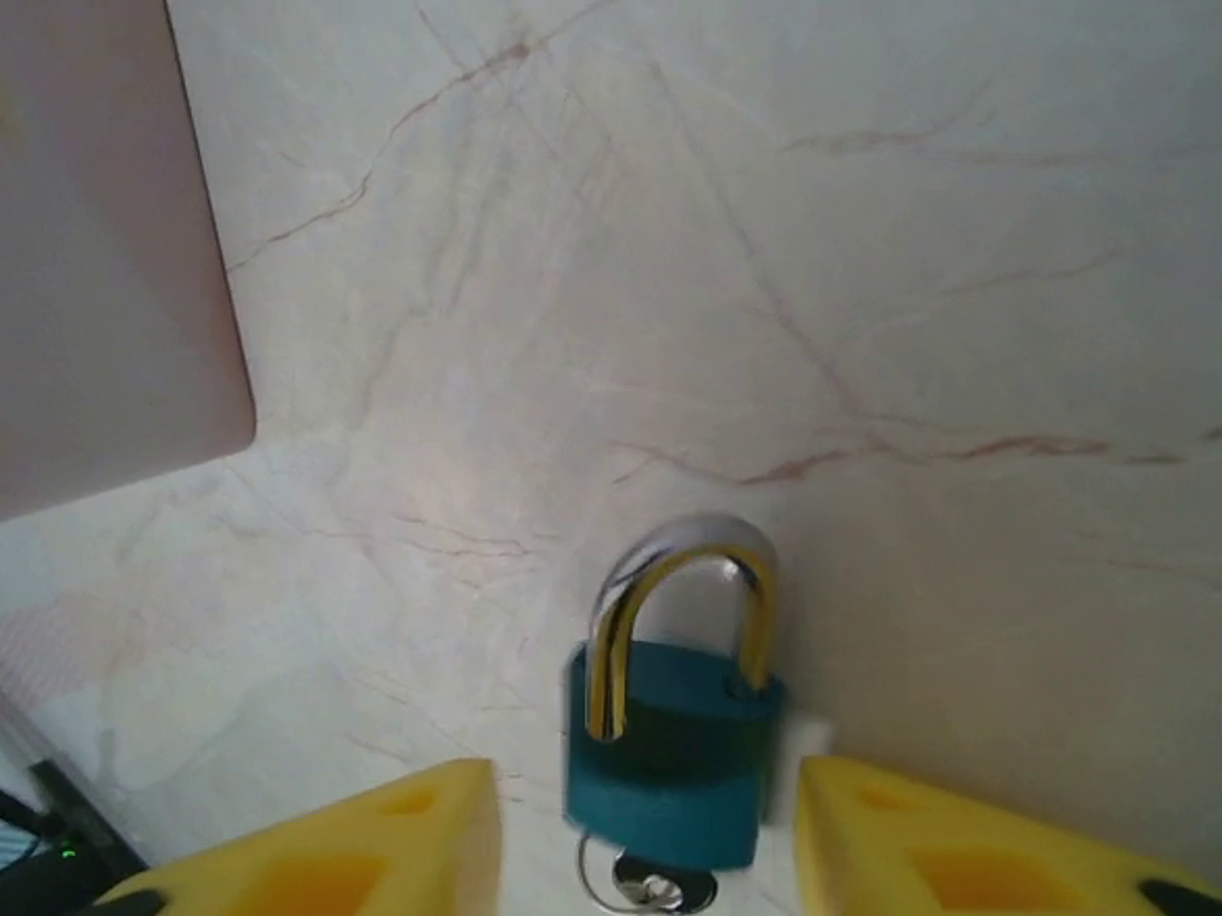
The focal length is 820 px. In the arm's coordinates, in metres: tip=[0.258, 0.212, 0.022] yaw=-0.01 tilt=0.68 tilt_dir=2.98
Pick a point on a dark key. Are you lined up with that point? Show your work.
Dark key: pixel (652, 885)
Where the gripper would land if lowered vertically: (645, 800)
Error right in the picture ~ -0.006 m
Error up in the picture ~ -0.023 m
Picture right, in the arm's axes = (cos(yaw), sin(yaw)) = (cos(-0.01), sin(-0.01)) = (1.000, -0.010)
Picture up, in the arm's axes = (-sin(yaw), cos(yaw)) = (0.010, 1.000)
Move = error right * picture right + error up * picture up = -0.006 * (1.000, -0.010) + (-0.023) * (0.010, 1.000) = (-0.006, -0.023) m
New position = tip + move = (0.258, 0.212) + (-0.006, -0.023) = (0.252, 0.189) m
Length of the move = sqrt((-0.006)**2 + (-0.023)**2) = 0.024 m
Lined up (within 0.02 m)? 0.024 >= 0.02, so no
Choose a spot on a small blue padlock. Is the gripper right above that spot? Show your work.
Small blue padlock: pixel (671, 748)
Where the gripper would land if lowered vertically: (645, 800)
Error right in the picture ~ 0.002 m
Error up in the picture ~ 0.007 m
Picture right, in the arm's axes = (cos(yaw), sin(yaw)) = (cos(-0.01), sin(-0.01)) = (1.000, -0.010)
Picture up, in the arm's axes = (-sin(yaw), cos(yaw)) = (0.010, 1.000)
Move = error right * picture right + error up * picture up = 0.002 * (1.000, -0.010) + 0.007 * (0.010, 1.000) = (0.002, 0.007) m
New position = tip + move = (0.258, 0.212) + (0.002, 0.007) = (0.260, 0.219) m
Length of the move = sqrt(0.002**2 + 0.007**2) = 0.007 m
Lined up (within 0.02 m)? 0.007 < 0.02, so yes
